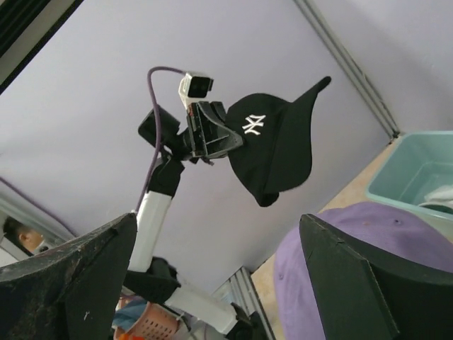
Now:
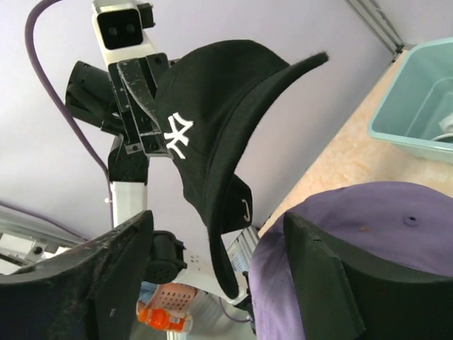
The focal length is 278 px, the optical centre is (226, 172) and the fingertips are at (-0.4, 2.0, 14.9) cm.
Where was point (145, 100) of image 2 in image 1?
[216, 120]
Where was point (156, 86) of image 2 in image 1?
[219, 116]
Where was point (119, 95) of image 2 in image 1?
[195, 120]
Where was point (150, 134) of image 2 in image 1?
[216, 141]
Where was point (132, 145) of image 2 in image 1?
[196, 151]
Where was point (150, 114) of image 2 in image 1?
[221, 125]
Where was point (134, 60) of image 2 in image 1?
[207, 102]
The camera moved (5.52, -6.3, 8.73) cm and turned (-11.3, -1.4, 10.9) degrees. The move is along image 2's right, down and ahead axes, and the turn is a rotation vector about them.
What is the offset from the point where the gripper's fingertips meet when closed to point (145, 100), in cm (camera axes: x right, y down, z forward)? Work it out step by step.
Same point in image 1: (216, 120)
Lens distortion: small
Without the rotation = (216, 120) rotated by (11.3, 1.4, -10.9) degrees = (207, 63)
Disparity in x = 207 - 145 = 62 px
Pixels from centre = 207 - 226 = -19 px
Depth = (focal length * move right - pixels from centre * move ahead) / disparity = (278 * 5.52 - (-19) * 8.73) / 62 = (1534.56 - (-165.87)) / 62 = 1700.43 / 62 = 27.4 cm
Right of the camera = (x - centre x) * depth / focal length = (145 - 226) * 27.4 / 278 = -8.0 cm
Down from the camera = (y - centre y) * depth / focal length = (100 - 172) * 27.4 / 278 = -7.1 cm
Offset = (right, down, depth) - fingertips = (-8.0, -7.1, 27.4) - (-0.4, 2.0, 14.9) = (-7.6, -9.1, 12.5) cm
Between the fingers? no
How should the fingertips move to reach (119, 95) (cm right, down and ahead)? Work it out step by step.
Same point in image 1: (195, 120)
Lens distortion: small
Without the rotation = (195, 120) rotated by (11.3, 1.4, -10.9) degrees = (185, 68)
Disparity in x = 185 - 119 = 66 px
Pixels from centre = 185 - 226 = -41 px
Depth = (focal length * move right - pixels from centre * move ahead) / disparity = (278 * 5.52 - (-41) * 8.73) / 66 = (1534.56 - (-357.93)) / 66 = 1892.49 / 66 = 28.7 cm
Right of the camera = (x - centre x) * depth / focal length = (119 - 226) * 28.7 / 278 = -11.0 cm
Down from the camera = (y - centre y) * depth / focal length = (95 - 172) * 28.7 / 278 = -7.9 cm
Offset = (right, down, depth) - fingertips = (-11.0, -7.9, 28.7) - (-0.4, 2.0, 14.9) = (-10.6, -9.9, 13.8) cm
Between the fingers? no
